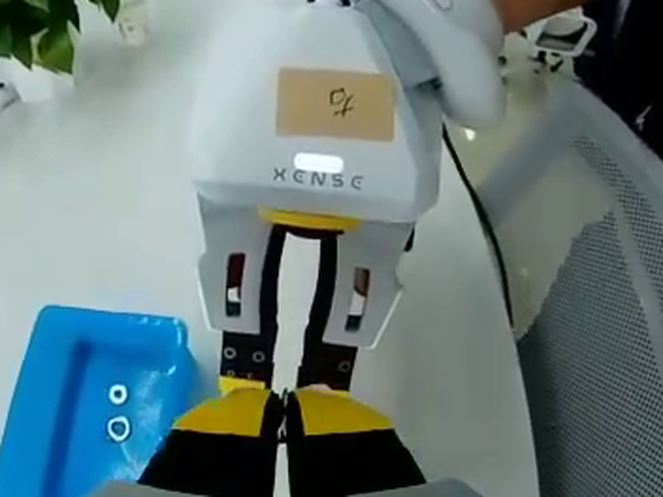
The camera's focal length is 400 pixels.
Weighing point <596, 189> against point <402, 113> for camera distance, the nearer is point <402, 113>.
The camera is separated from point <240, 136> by 8.4 centimeters.
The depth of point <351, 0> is 9.7 centimeters.
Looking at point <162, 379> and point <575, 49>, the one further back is point <575, 49>.
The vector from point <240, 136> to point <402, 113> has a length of 3.7 centimeters.
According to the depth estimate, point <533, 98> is 193.4 centimeters from the camera.
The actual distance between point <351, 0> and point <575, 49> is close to 223.0 centimeters.
